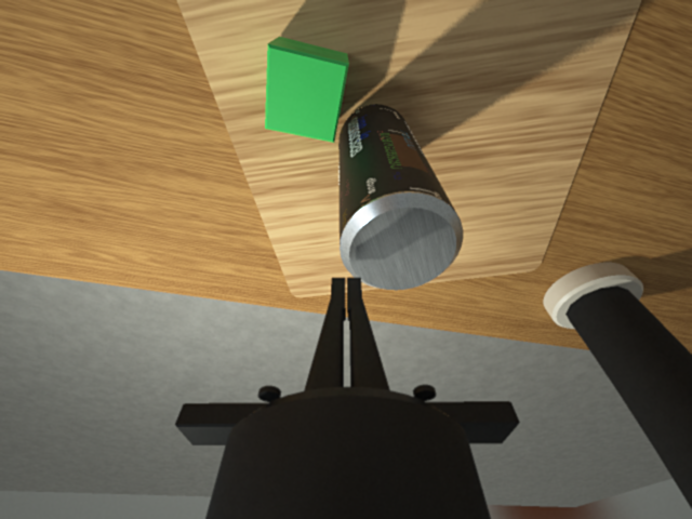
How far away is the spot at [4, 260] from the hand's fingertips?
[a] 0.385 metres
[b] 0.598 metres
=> [a] 0.385 metres
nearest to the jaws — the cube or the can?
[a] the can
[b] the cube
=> [a] the can
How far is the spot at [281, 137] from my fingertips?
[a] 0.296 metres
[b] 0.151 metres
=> [b] 0.151 metres
